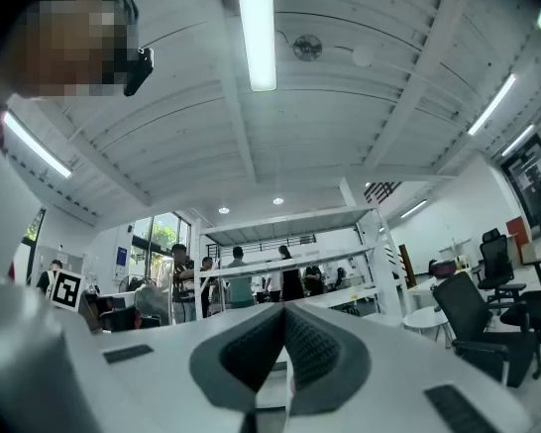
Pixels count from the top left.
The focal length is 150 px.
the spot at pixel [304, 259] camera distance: 50.1 inches
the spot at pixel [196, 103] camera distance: 49.9 inches
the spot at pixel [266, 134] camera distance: 69.1 inches
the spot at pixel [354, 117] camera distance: 61.6 inches
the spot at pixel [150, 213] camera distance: 94.5 inches
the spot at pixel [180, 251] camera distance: 78.3 inches
